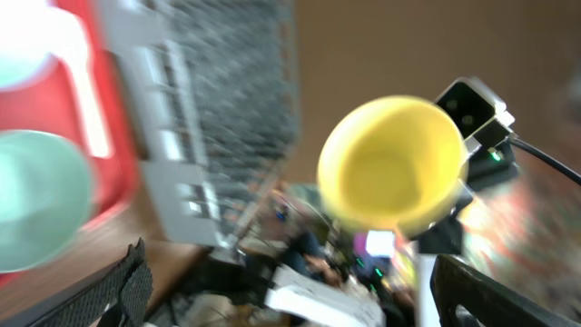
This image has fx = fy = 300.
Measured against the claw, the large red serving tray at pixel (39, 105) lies left.
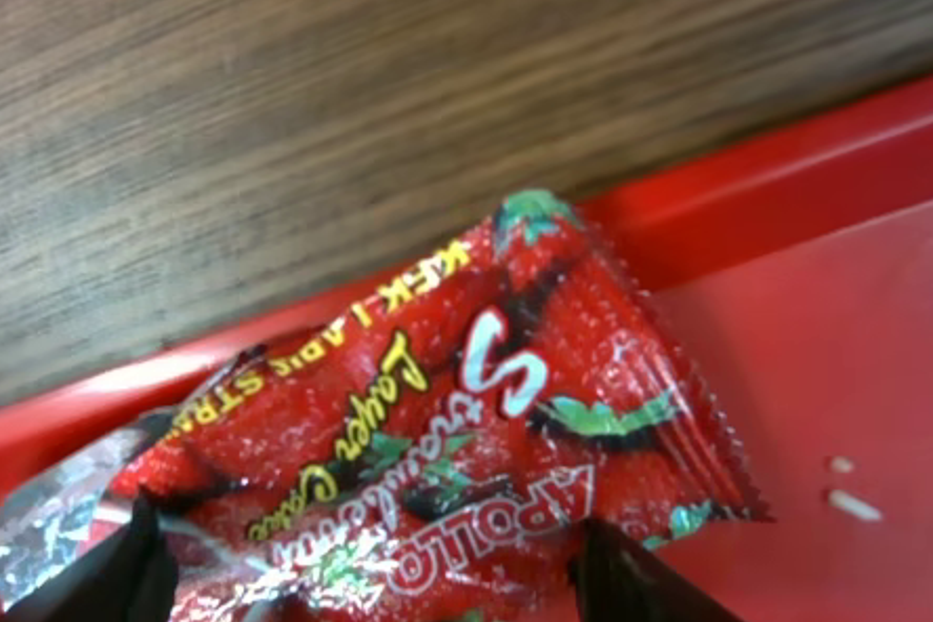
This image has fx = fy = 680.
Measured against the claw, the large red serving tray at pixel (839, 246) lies right.
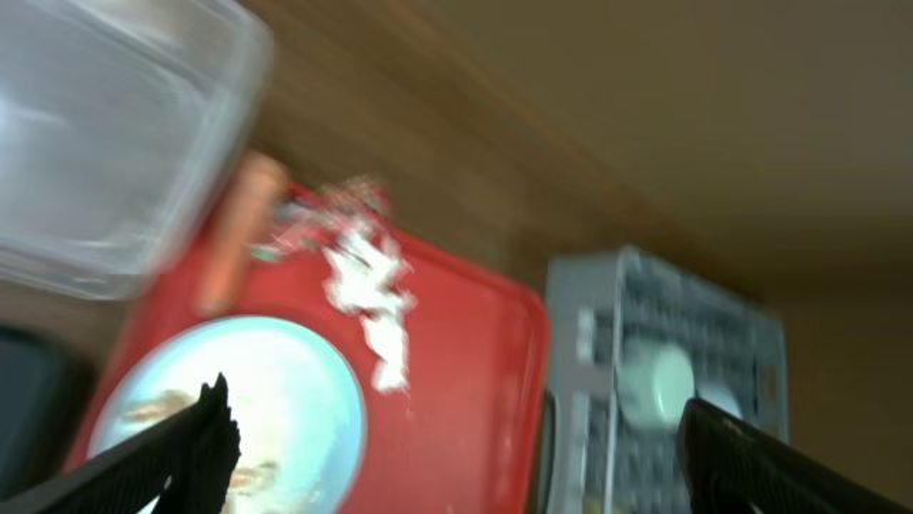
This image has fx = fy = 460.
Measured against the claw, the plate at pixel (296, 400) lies left.
